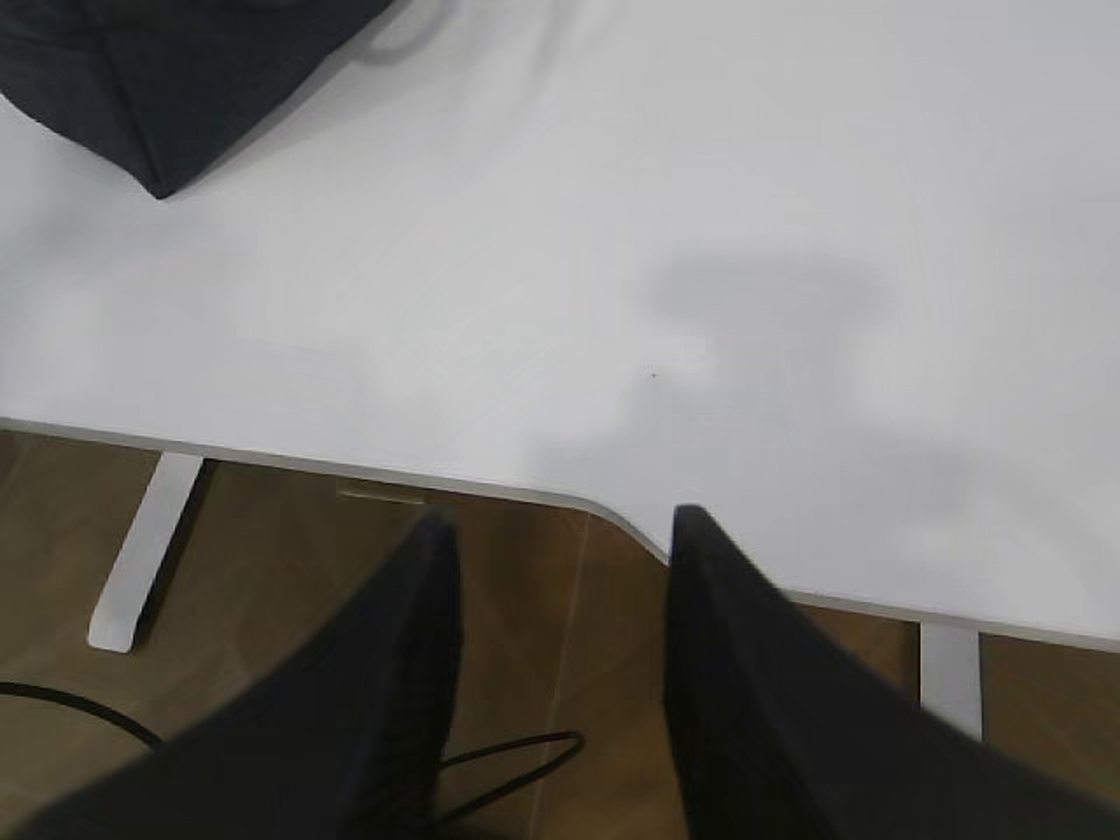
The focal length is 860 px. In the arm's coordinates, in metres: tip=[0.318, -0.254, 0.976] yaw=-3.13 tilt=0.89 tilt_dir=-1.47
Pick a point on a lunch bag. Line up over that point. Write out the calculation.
Lunch bag: pixel (174, 72)
Going straight down, the gripper lands at: (635, 783)
Error right in the image ≈ -0.188 m
Error up in the image ≈ 0.280 m
Image right, in the arm's axes = (cos(yaw), sin(yaw)) = (cos(-3.13), sin(-3.13)) = (-1.000, -0.012)
Image up, in the arm's axes = (-sin(yaw), cos(yaw)) = (0.012, -1.000)
Move = error right × image right + error up × image up = -0.188 × (-1.000, -0.012) + 0.280 × (0.012, -1.000) = (0.191, -0.278) m
Target = tip + move = (0.318, -0.254) + (0.191, -0.278) = (0.509, -0.532) m
Distance to move = √(0.191² + (-0.278)²) = 0.337 m
Lined up to begin with (within 0.02 m)? 0.337 ≥ 0.02, so no
